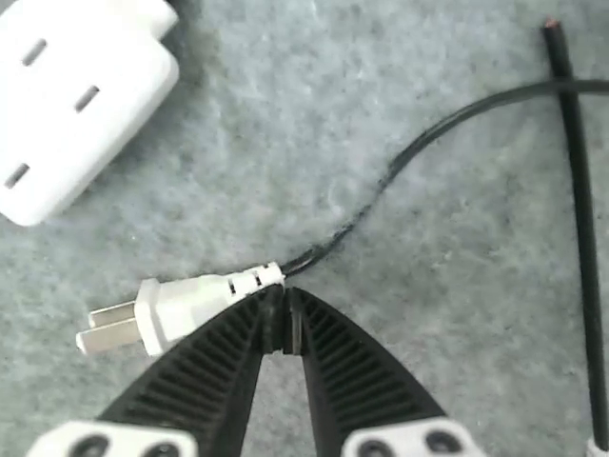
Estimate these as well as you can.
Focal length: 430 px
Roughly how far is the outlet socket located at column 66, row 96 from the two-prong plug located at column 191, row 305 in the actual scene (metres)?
0.064 metres.
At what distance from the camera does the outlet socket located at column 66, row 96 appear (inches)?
3.8 inches.
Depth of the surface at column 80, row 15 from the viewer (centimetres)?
9.5 centimetres.
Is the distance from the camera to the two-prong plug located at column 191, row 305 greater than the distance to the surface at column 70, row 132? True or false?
True.
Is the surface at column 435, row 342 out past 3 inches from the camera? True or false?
True.
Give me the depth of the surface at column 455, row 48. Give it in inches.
4.7 inches.
